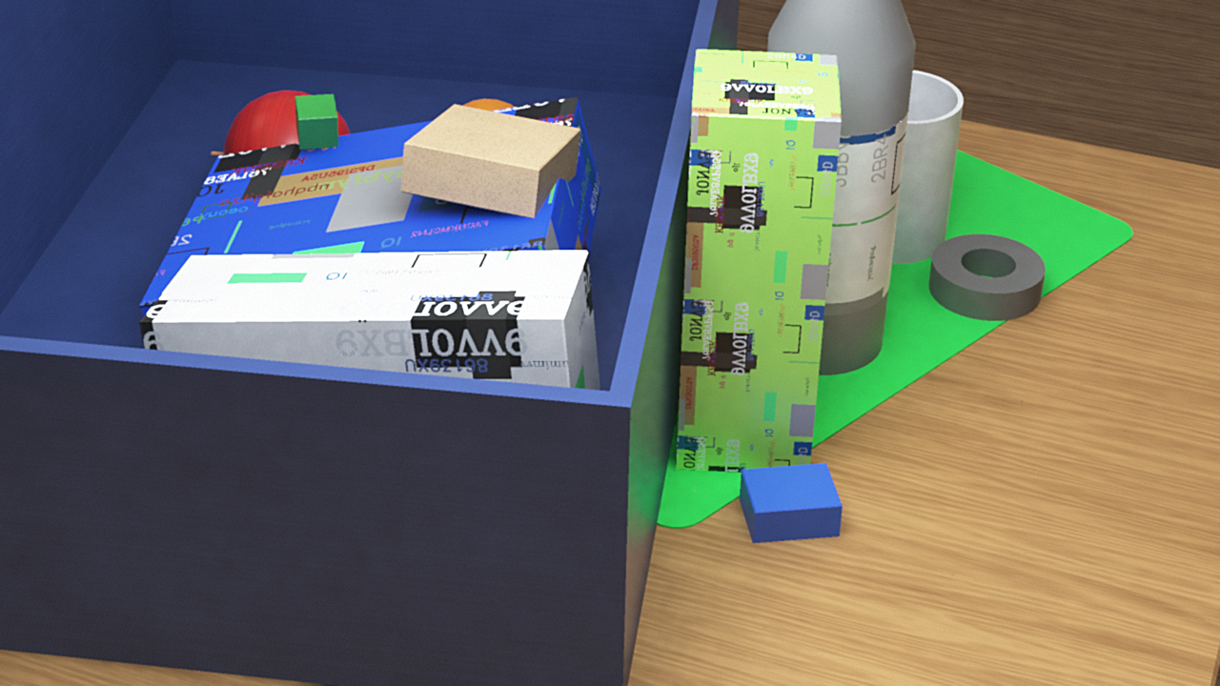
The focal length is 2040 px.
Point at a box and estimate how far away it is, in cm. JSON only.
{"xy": [756, 256], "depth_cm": 98.3}
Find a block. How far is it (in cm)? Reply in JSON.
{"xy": [316, 121], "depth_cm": 112.0}
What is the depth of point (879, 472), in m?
1.062
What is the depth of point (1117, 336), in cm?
117.0
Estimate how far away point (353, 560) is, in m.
0.880
